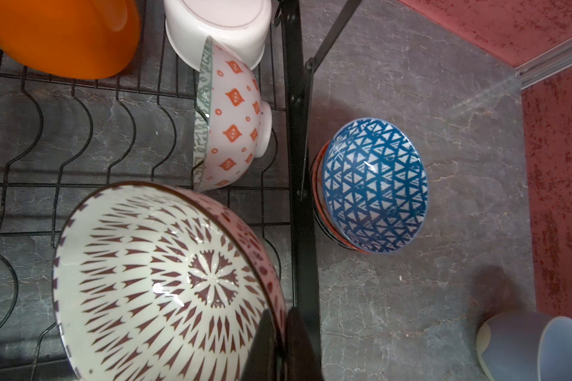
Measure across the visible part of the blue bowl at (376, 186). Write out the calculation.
Actual size ≈ 11.6 cm
Edge pixels: (366, 117), (374, 252)
Apparent size = √((374 − 366)² + (252 − 117)²) = 135 px
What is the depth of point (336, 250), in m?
0.288
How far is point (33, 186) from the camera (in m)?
0.209
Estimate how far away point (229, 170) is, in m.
0.179
